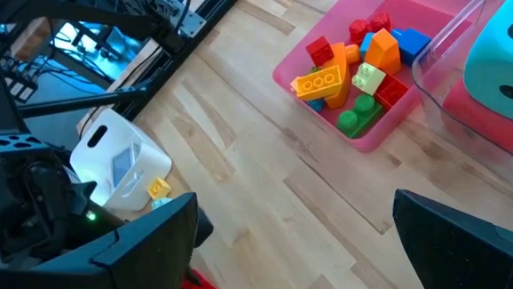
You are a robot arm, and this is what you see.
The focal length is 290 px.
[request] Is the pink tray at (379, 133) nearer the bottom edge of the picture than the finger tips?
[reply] No.
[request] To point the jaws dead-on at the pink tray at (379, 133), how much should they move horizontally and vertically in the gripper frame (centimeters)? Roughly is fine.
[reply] It's 12 cm to the right and 4 cm down in the gripper's frame.
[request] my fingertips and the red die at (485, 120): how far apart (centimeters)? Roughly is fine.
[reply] About 26 cm.
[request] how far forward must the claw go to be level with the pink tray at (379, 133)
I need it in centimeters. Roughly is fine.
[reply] About 26 cm.
